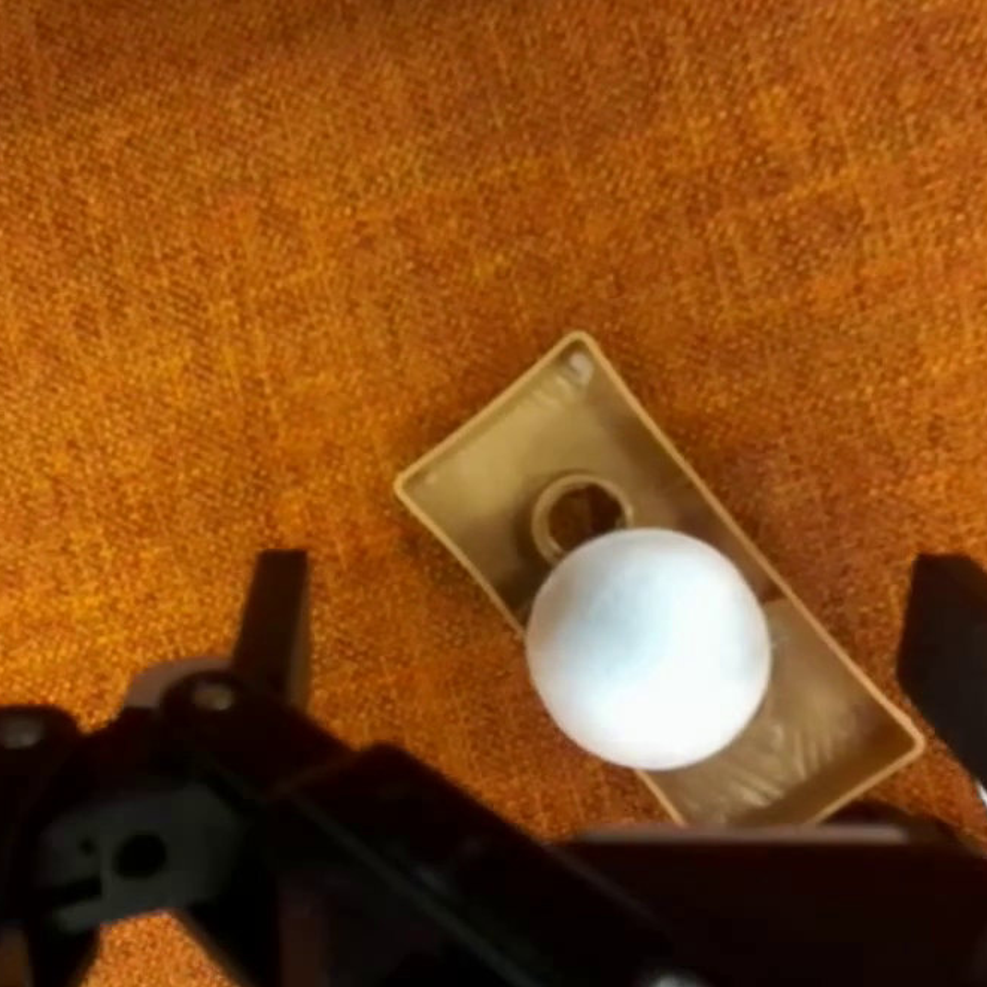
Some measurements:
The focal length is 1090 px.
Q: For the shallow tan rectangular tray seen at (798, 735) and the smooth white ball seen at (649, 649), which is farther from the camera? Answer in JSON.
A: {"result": "shallow tan rectangular tray"}
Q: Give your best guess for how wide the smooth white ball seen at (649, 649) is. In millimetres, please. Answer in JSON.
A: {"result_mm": 36}
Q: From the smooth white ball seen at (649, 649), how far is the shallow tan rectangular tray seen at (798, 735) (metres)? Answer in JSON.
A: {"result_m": 0.046}
